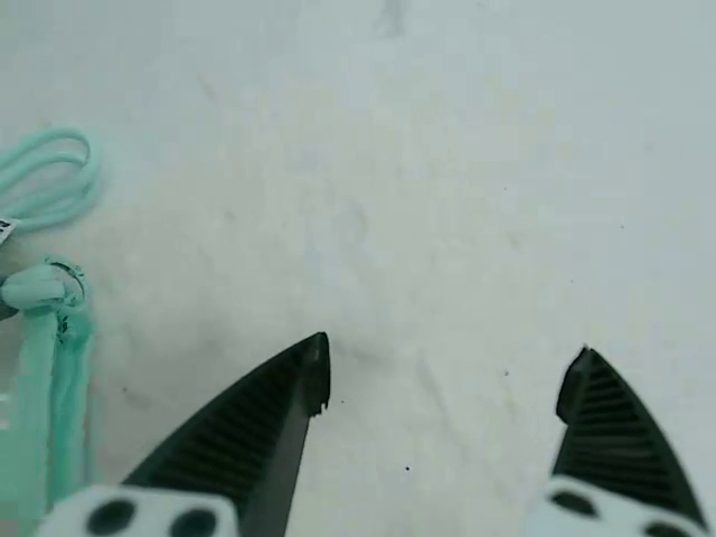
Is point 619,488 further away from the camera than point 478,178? nope
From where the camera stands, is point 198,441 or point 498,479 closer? point 198,441
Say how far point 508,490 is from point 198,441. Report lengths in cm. 13.4 centimeters
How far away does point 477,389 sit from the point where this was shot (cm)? 19.3 centimeters
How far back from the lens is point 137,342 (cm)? 19.7 centimeters
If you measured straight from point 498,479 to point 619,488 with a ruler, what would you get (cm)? 11.1 centimeters
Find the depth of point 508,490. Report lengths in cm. 18.4 centimeters
